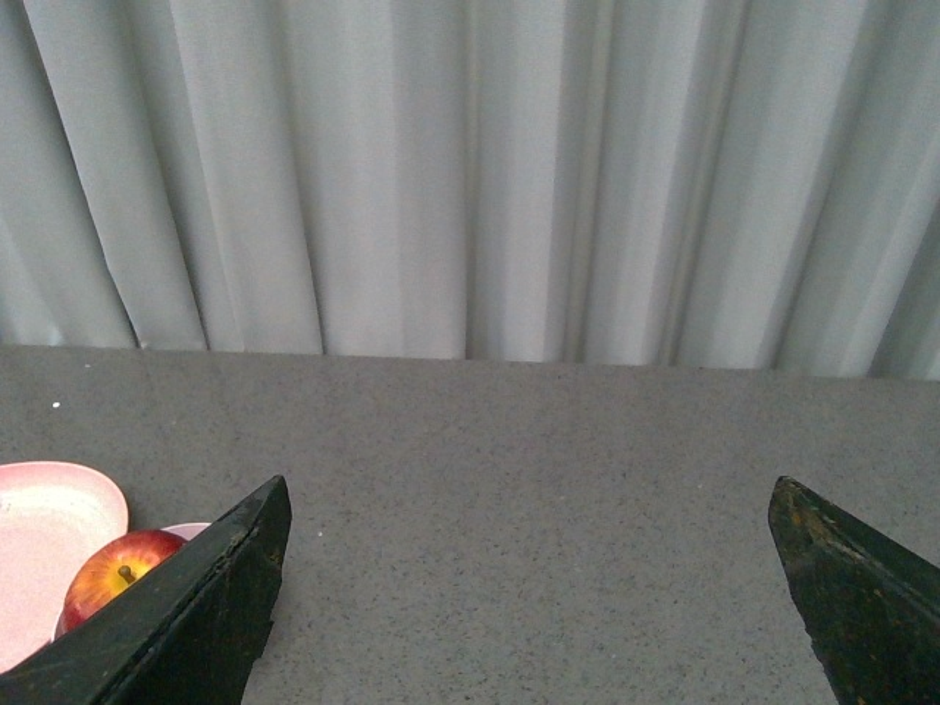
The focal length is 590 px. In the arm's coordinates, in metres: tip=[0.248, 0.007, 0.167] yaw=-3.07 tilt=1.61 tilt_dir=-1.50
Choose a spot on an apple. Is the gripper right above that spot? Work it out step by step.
Apple: pixel (109, 576)
Where the gripper would land: below the picture
Error right in the picture ≈ -0.213 m
Error up in the picture ≈ 0.151 m
Picture right, in the arm's axes = (cos(yaw), sin(yaw)) = (cos(-3.07), sin(-3.07)) = (-0.997, -0.072)
Picture up, in the arm's axes = (-sin(yaw), cos(yaw)) = (0.072, -0.997)
Move = error right × picture right + error up × picture up = -0.213 × (-0.997, -0.072) + 0.151 × (0.072, -0.997) = (0.223, -0.135) m
Goal = tip + move = (0.248, 0.007) + (0.223, -0.135) = (0.471, -0.128) m
Length of the move = √(0.223² + (-0.135)²) = 0.261 m
Lined up (within 0.02 m)? 0.261 ≥ 0.02, so no
